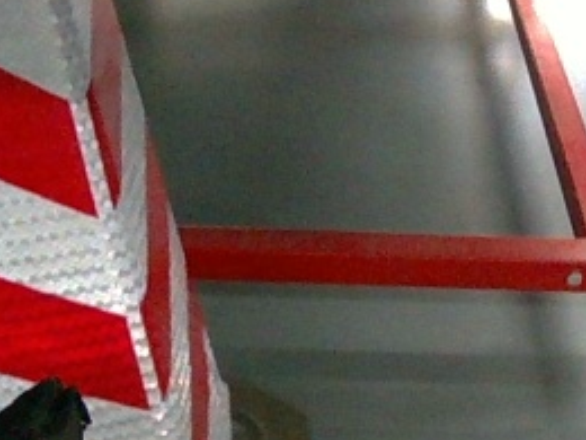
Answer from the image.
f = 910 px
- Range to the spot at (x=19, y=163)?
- Approximately 47.9 cm.
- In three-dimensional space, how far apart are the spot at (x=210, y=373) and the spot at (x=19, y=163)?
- My estimate is 29.8 cm.
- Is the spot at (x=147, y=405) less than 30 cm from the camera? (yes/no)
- no
